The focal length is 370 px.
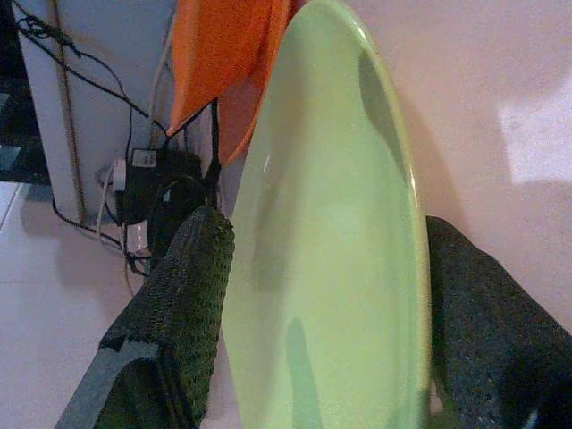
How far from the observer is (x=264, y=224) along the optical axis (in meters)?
0.231

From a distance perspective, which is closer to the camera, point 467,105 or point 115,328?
point 115,328

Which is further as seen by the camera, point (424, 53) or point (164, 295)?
point (424, 53)

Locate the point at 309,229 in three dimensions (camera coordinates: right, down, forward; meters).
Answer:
(0.009, 0.004, 0.177)

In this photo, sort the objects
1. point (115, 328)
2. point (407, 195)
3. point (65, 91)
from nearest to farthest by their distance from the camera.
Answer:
point (115, 328), point (407, 195), point (65, 91)

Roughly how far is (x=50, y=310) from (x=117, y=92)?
355mm

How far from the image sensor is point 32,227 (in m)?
0.634

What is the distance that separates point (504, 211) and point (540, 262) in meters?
0.014

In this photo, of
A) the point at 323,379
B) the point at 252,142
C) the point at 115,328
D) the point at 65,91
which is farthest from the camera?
the point at 65,91

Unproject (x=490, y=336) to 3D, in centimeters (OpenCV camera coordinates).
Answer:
(3.5, 2.0, 6.3)

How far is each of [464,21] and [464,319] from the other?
3.05 inches

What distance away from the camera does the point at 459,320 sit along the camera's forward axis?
69 mm

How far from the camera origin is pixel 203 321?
7.4cm

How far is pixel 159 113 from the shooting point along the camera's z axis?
20.90 inches

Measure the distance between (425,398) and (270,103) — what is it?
0.571ft

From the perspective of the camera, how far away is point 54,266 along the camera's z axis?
0.608 m

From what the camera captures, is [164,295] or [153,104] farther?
[153,104]

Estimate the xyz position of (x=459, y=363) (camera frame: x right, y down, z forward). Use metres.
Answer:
(0.032, 0.027, 0.068)

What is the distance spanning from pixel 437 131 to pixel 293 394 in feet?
0.470

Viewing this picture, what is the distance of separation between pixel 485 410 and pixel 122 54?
1.729ft

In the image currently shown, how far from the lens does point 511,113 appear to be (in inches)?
3.31

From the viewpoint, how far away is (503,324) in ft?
0.202

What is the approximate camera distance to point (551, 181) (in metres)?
0.076
